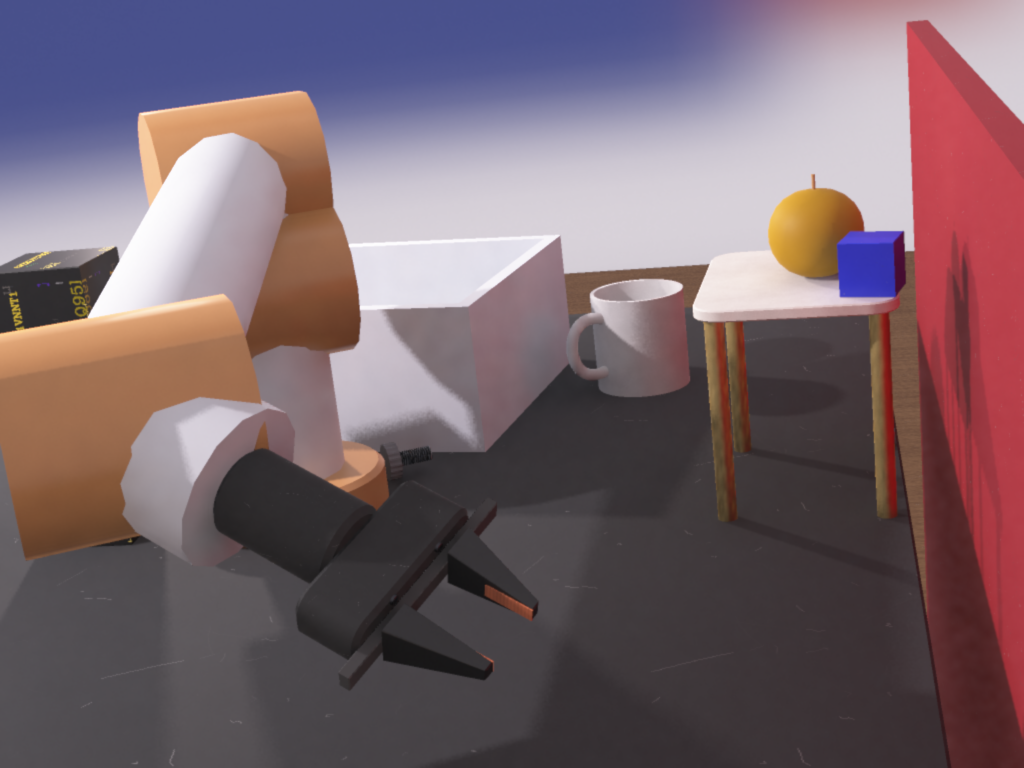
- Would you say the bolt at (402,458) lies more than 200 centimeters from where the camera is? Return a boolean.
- false
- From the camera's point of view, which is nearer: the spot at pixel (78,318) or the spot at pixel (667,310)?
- Pretty sure it's the spot at pixel (78,318).
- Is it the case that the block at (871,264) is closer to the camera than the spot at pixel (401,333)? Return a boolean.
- true
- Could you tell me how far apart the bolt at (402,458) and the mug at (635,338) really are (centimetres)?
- It's about 25 centimeters.
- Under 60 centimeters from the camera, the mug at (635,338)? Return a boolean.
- false
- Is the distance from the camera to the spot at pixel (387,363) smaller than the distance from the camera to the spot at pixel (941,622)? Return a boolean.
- true
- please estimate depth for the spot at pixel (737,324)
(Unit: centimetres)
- 115 centimeters or so.
